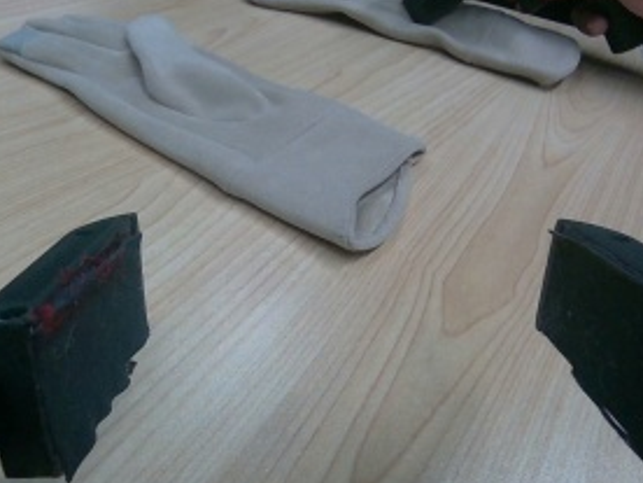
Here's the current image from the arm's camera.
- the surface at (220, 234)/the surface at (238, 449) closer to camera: The surface at (238, 449)
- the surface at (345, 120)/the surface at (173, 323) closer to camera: The surface at (173, 323)
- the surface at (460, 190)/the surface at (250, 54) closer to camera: The surface at (460, 190)
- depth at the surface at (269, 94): 26 cm
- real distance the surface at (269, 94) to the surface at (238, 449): 19 cm
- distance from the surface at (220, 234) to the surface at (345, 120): 10 cm
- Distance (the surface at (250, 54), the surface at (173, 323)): 21 cm
